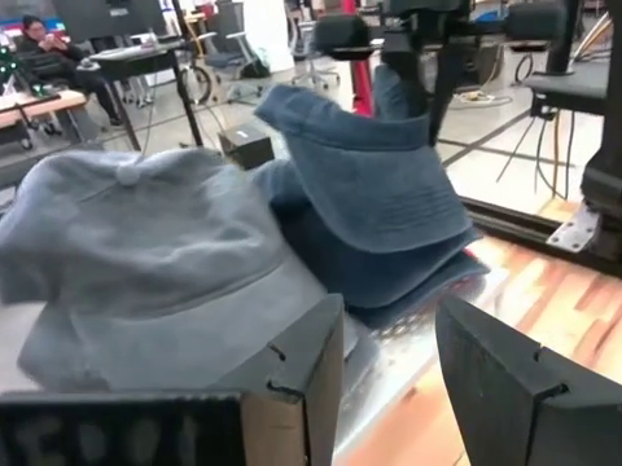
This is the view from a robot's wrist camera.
1. Where along the depth axis is the surface at (509, 395), counting from the camera? No need to be exact. Tell me briefly.
6 centimetres from the camera.
2. Where along the depth axis is the surface at (389, 38), counting from the camera? No need to be exact. Tell me briefly.
32 centimetres from the camera.
3. Where along the depth axis is the surface at (158, 53), counting from the camera? No need to be exact. Tell me briefly.
325 centimetres from the camera.
4. Where along the depth axis is the surface at (464, 311), counting from the camera? No need to be exact. Tell me briefly.
9 centimetres from the camera.
5. Where along the depth axis is the surface at (327, 442), counting from the camera? No need to be exact. Tell me briefly.
9 centimetres from the camera.
